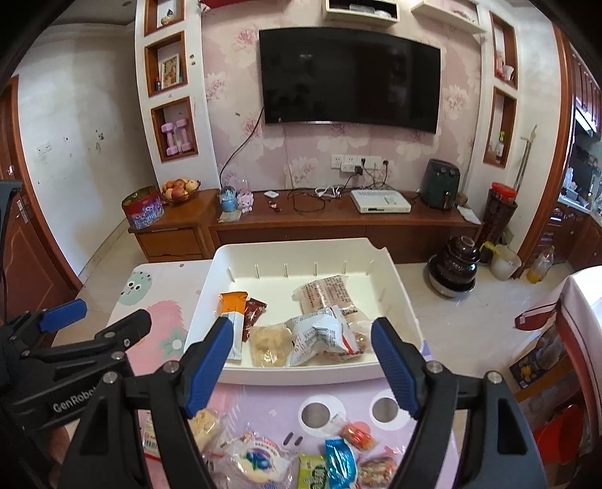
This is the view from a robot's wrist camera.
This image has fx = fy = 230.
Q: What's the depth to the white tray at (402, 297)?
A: Around 32.2 cm.
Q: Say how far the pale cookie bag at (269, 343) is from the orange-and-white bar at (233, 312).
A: 9.0 cm or so.
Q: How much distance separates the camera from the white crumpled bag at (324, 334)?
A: Looks like 28.4 cm.
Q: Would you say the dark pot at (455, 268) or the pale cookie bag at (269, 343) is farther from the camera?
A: That's the dark pot.
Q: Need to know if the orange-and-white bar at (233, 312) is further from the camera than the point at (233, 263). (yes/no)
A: No.
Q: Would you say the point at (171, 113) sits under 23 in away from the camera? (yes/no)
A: No.
